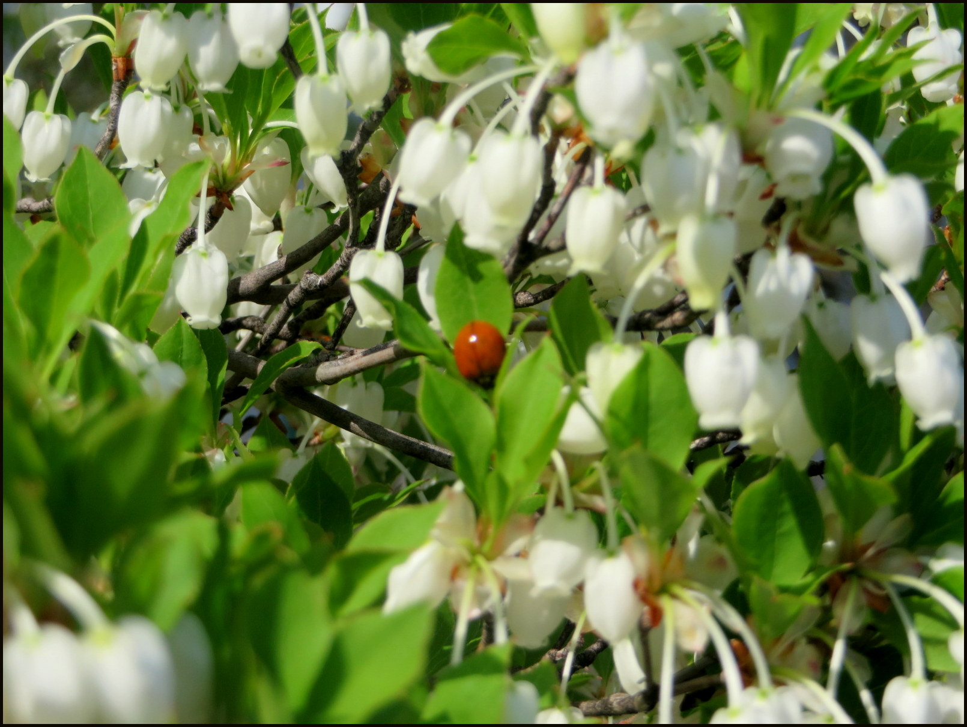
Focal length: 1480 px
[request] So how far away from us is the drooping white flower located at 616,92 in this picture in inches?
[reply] 4.2 in.
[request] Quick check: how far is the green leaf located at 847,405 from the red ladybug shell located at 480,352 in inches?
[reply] 1.2 in.
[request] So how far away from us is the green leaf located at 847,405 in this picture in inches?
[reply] 4.7 in.
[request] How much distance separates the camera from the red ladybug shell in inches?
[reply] 4.7 in.
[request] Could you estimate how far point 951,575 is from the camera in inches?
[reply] 4.5 in.
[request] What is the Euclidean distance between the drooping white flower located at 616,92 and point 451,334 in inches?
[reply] 1.1 in.
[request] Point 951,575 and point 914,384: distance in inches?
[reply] 0.6 in.
